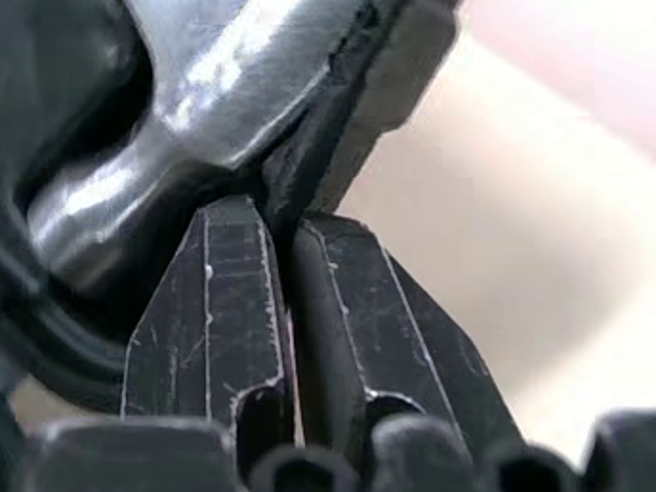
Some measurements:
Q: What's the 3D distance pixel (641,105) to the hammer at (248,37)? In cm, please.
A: 18.7
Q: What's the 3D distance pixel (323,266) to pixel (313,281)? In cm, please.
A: 0.3
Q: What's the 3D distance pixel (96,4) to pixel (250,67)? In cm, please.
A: 3.4
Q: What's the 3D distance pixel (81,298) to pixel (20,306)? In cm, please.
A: 1.2
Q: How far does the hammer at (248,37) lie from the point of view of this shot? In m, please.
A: 0.093
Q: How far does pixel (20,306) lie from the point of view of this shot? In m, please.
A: 0.130
